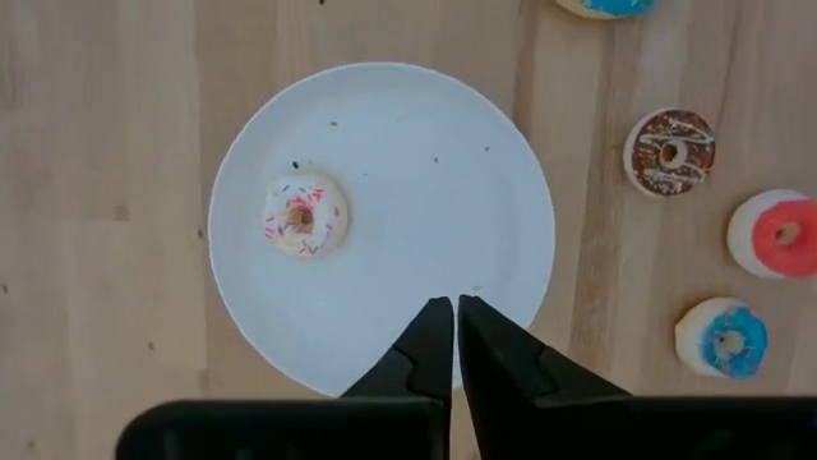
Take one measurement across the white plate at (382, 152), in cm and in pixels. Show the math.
True size ≈ 19.4 cm
Edges: (214, 275), (537, 158)
Size in pixels = √((537 − 214)² + (275 − 158)²) = 344 px
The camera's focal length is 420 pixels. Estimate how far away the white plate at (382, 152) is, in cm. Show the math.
Depth = focal length × true size / size in pixels = 420 × 19.4 / 344 = 23.7 cm
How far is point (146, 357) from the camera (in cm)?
27.2
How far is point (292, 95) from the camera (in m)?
0.224
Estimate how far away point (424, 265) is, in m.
0.253
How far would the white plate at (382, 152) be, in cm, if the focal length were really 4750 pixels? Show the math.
Depth = focal length × true size / size in pixels = 4750 × 19.4 / 344 = 267.9 cm
